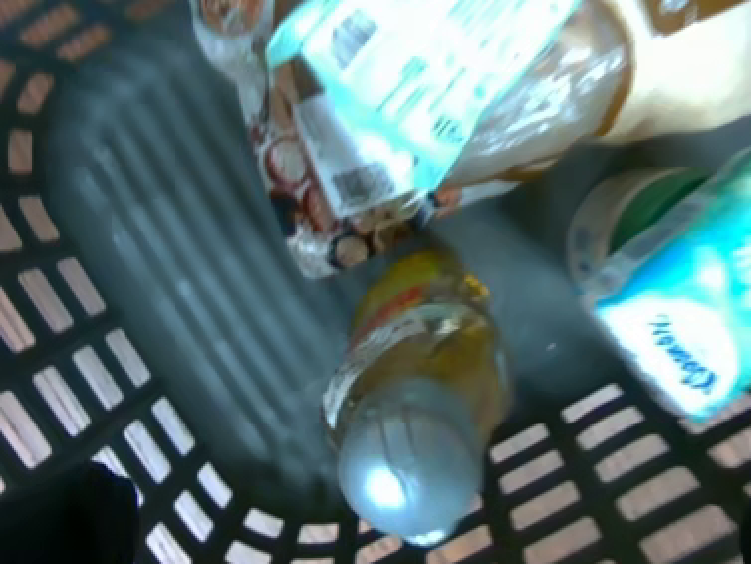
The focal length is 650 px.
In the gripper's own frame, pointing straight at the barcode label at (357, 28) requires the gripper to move up.
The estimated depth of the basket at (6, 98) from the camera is 24 cm.
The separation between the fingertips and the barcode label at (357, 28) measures 17 cm.
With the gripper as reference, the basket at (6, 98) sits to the left.
